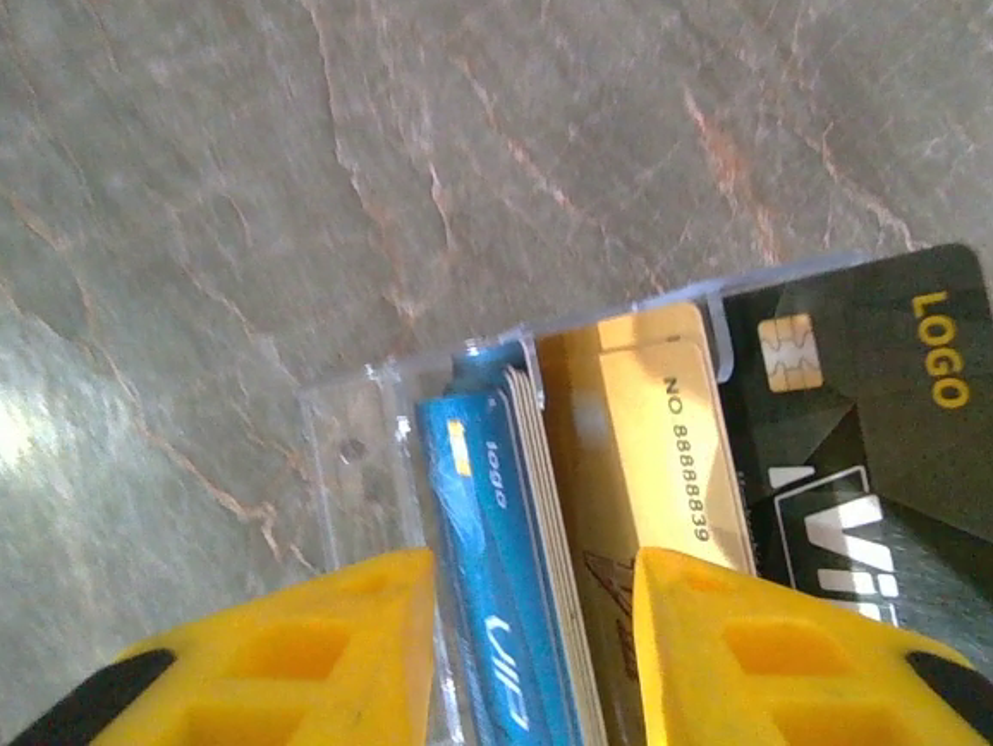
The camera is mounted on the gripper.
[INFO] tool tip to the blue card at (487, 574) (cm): 4
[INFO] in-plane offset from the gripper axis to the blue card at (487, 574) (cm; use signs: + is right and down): [-1, 3]
